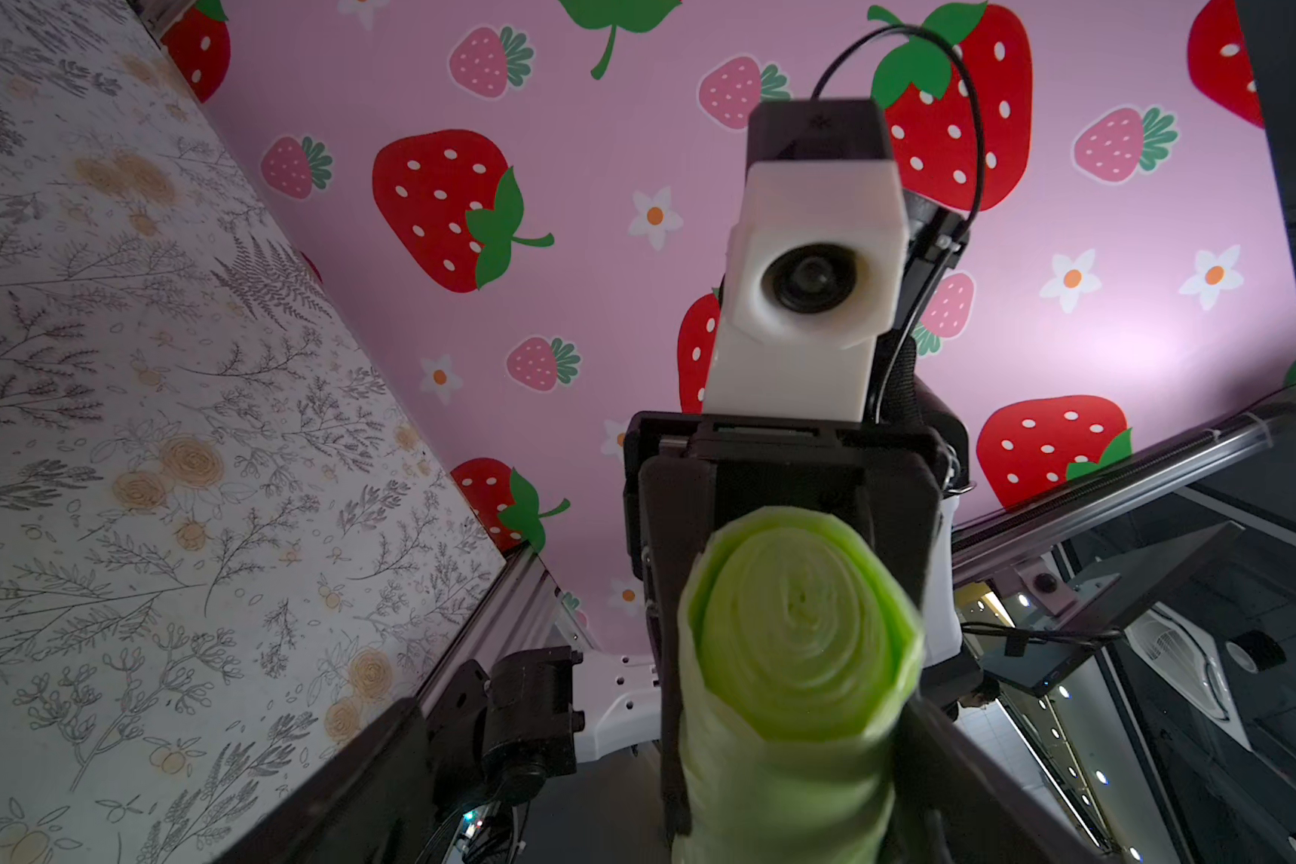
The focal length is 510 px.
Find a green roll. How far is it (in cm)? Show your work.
Pixel: (799, 661)
Endpoints: (681, 684), (913, 689)
Size in pixels = sqrt((913 - 681)^2 + (689 - 684)^2) = 232 px
Real size ≈ 3.8 cm
Depth = focal length * real size / size in pixels = 510 * 3.8 / 232 = 8.4 cm
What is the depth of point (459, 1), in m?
0.542
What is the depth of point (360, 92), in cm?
57.0
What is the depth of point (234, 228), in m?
0.509
